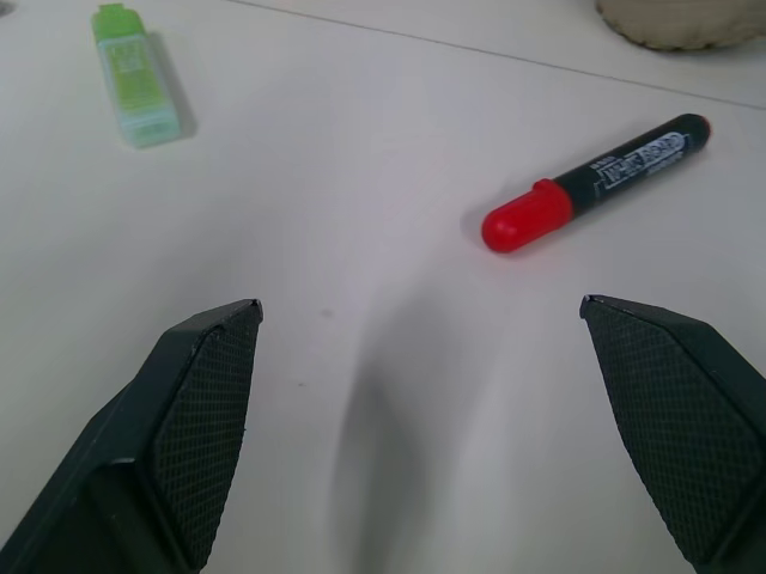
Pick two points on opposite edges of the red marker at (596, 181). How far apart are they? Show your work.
Real size ≈ 1.5 cm
Opposite edges: (587, 164), (605, 199)
Apparent size = sqrt((605 - 587)^2 + (199 - 164)^2) = 39 px
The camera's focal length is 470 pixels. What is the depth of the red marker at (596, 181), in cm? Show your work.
Depth = focal length * real size / apparent size = 470 * 1.5 / 39 = 18.1 cm
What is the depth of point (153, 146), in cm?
20.6
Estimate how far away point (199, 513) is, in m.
0.07
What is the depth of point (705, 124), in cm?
19.9
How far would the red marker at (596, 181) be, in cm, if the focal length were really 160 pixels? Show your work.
Depth = focal length * real size / apparent size = 160 * 1.5 / 39 = 6.2 cm
